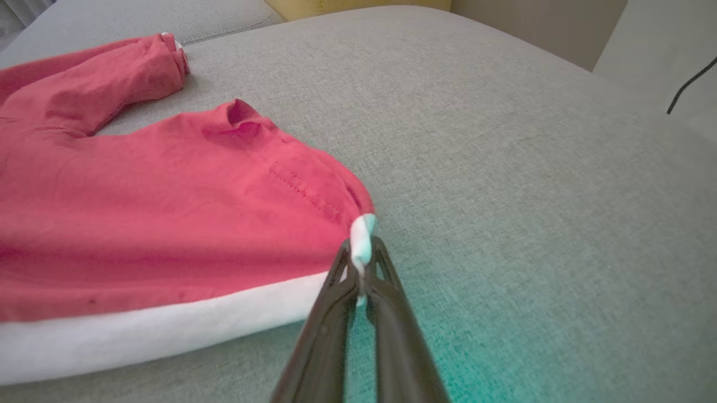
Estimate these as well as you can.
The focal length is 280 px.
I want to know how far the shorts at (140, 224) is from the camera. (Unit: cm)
That's 11.7 cm.

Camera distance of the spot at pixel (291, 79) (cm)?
It's roughly 20.4 cm from the lens.

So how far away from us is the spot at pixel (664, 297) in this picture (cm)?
Depth: 10.8 cm.

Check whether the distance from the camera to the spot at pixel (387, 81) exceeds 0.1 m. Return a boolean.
True

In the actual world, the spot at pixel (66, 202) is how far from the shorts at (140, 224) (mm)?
It's about 42 mm.

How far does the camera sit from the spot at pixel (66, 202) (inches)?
Around 4.8 in.

